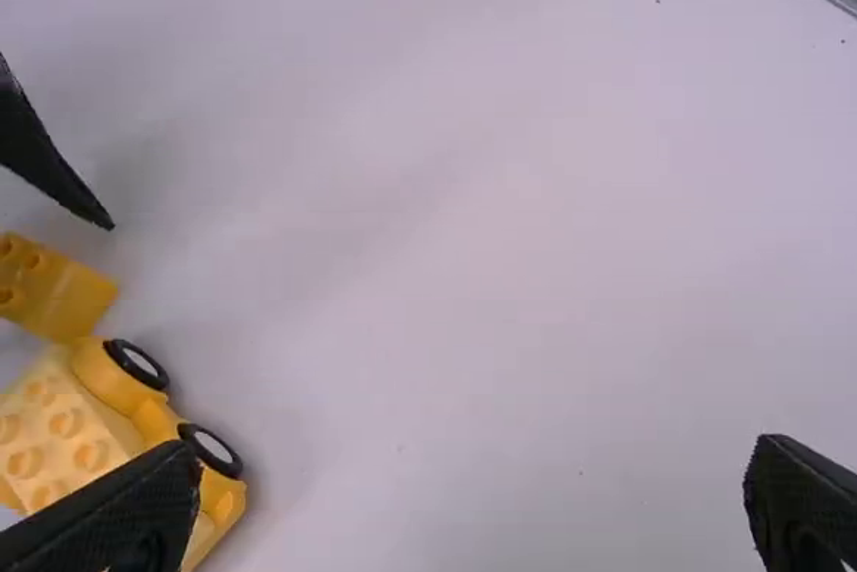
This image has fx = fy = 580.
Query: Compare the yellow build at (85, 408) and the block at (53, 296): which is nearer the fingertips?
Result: the yellow build
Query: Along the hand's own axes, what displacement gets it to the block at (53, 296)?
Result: 17.1 cm to the left / 4.1 cm down / 13.0 cm forward
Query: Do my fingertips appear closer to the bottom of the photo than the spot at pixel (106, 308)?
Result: yes
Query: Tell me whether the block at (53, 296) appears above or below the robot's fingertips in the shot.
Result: above
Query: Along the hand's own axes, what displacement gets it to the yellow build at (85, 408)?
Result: 12.8 cm to the left / 5.3 cm down / 7.7 cm forward
